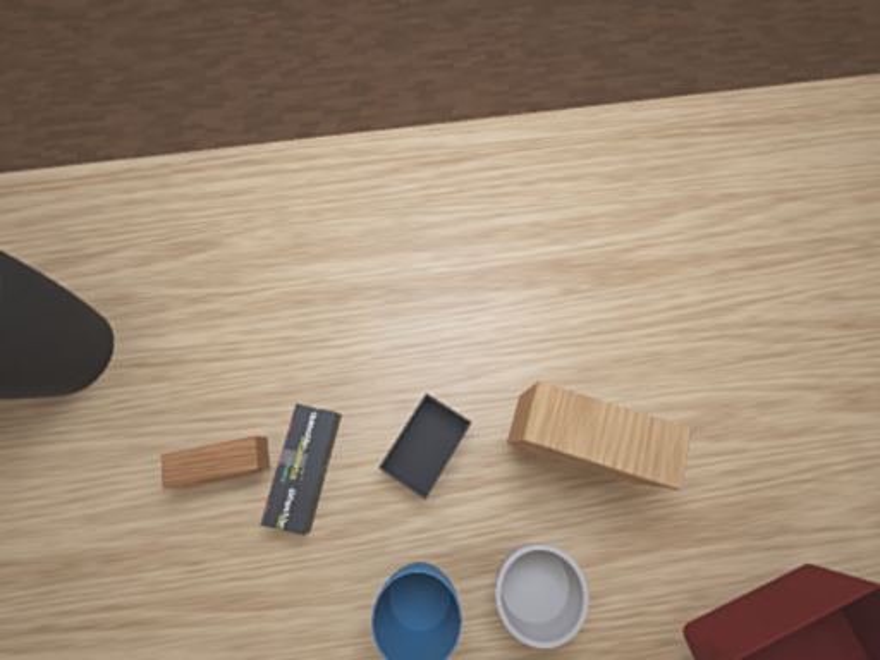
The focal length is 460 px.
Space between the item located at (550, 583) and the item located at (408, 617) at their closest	2.5 cm
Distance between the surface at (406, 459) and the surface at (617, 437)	15.3 cm
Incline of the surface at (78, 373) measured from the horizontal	80 deg
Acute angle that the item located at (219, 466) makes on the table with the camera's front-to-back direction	78 deg
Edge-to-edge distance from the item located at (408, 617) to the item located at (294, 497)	6.6 cm
